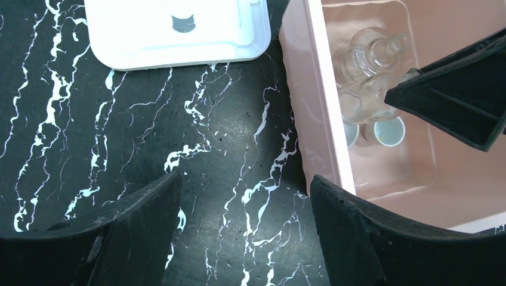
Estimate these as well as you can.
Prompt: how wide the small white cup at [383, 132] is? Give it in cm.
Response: 3.5 centimeters

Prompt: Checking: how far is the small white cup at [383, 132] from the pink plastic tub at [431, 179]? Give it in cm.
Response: 8.8 centimeters

